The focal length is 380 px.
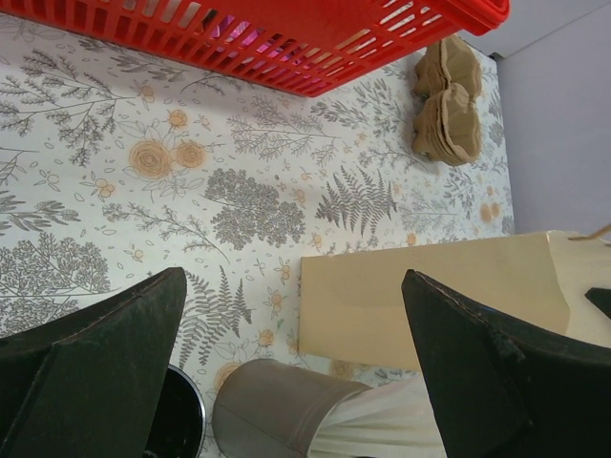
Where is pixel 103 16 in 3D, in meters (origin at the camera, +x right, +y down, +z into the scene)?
(-0.165, -0.183, 0.314)

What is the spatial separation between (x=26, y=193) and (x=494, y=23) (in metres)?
0.410

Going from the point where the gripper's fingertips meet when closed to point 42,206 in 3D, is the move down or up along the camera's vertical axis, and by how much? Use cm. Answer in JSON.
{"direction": "up", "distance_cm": 4.0}

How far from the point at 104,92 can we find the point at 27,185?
0.112m

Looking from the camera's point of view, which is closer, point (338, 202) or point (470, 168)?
point (338, 202)

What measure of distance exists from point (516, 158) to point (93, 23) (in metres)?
0.829

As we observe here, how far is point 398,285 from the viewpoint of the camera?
0.327 m

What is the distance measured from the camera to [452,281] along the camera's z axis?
0.934 ft

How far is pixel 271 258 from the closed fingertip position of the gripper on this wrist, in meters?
0.281

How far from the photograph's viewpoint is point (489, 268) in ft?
0.865

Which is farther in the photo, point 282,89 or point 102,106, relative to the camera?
point 282,89

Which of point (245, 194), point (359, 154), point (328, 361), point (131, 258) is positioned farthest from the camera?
point (359, 154)

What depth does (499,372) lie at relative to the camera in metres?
0.079

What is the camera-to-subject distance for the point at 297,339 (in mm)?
433

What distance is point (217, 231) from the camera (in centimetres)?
39.5

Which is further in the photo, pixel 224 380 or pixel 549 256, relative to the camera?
pixel 224 380

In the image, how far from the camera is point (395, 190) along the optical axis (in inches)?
22.44

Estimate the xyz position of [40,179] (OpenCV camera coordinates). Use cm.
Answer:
(-21.6, -4.4, 31.1)

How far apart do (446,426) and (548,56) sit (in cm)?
93.5

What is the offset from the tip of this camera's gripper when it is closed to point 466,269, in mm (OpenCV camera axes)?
(127, 10, 128)

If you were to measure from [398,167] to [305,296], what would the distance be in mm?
271

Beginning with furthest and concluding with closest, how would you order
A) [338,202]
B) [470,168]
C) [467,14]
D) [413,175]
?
[470,168], [413,175], [338,202], [467,14]

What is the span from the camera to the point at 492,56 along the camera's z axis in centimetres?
85.6

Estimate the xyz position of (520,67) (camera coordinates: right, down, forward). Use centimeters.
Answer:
(49.8, -36.9, 82.7)

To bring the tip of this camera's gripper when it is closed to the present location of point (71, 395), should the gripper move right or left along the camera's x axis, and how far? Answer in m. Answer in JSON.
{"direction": "left", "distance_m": 0.045}

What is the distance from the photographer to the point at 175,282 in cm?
13.8

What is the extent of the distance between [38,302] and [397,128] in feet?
1.712
